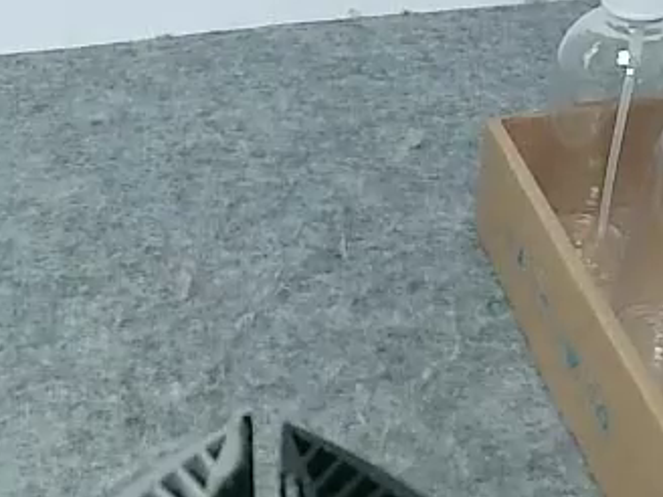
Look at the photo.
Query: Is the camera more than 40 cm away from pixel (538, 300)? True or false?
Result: false
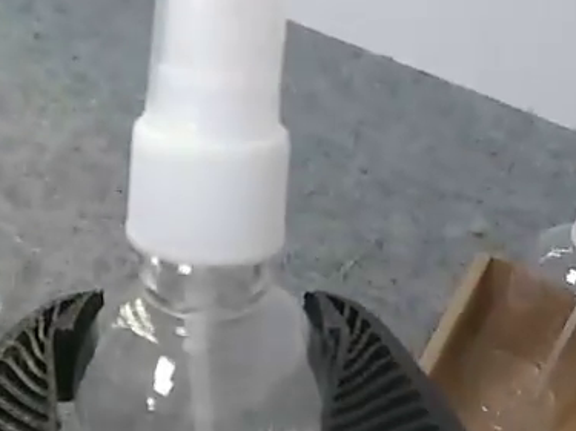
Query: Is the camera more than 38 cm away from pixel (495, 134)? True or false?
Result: true
